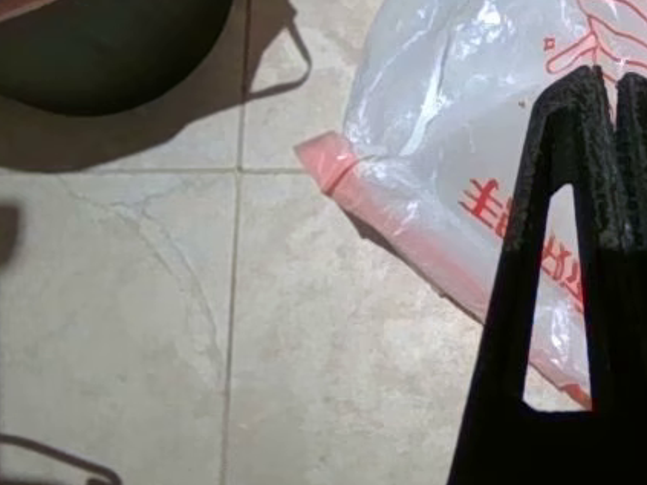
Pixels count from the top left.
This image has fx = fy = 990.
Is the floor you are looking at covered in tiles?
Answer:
Yes, the floor is made of pale tiles.
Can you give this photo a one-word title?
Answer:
Bag
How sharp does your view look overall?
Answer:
Somewhat soft and slightly blurry.
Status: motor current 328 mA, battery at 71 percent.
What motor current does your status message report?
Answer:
328 mA
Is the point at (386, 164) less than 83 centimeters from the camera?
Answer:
yep
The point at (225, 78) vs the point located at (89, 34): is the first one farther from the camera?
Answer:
yep
